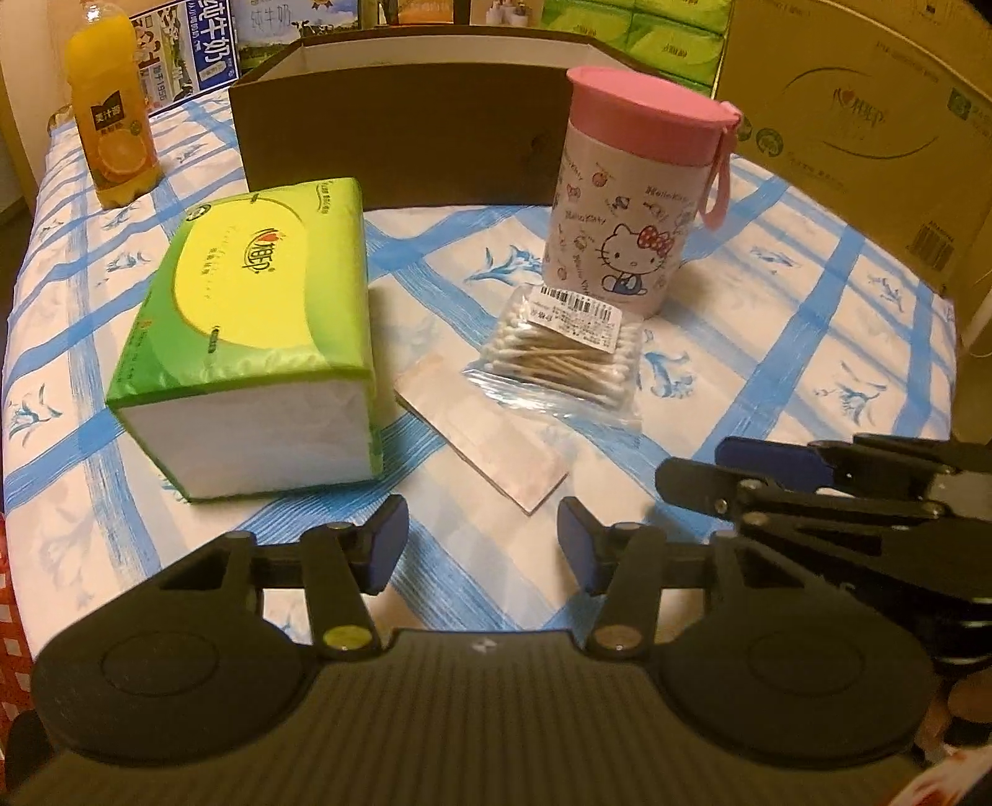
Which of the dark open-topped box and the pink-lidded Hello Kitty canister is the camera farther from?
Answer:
dark open-topped box
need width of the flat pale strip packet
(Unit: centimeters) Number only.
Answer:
3.0
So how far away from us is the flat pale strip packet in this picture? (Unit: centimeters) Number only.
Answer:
21.1
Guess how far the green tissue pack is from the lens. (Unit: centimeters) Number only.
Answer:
13.8
